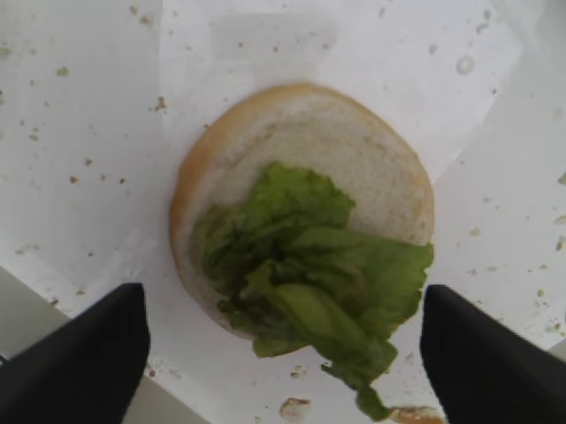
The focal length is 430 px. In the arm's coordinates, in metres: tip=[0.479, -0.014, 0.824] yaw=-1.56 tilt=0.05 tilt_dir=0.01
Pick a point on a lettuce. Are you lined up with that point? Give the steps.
Lettuce: at (302, 280)
Spot straight below the gripper: (284, 317)
Error right in the picture ~ 0.005 m
Error up in the picture ~ 0.007 m
Picture right, in the arm's axes = (cos(yaw), sin(yaw)) = (cos(-1.56), sin(-1.56)) = (0.011, -1.000)
Picture up, in the arm's axes = (-sin(yaw), cos(yaw)) = (1.000, 0.011)
Move = error right * picture right + error up * picture up = 0.005 * (0.011, -1.000) + 0.007 * (1.000, 0.011) = (0.007, -0.005) m
New position = tip + move = (0.479, -0.014) + (0.007, -0.005) = (0.486, -0.019) m
Distance to move = sqrt(0.007**2 + (-0.005)**2) = 0.009 m
Lined up (within 0.02 m)? 0.009 < 0.02, so yes
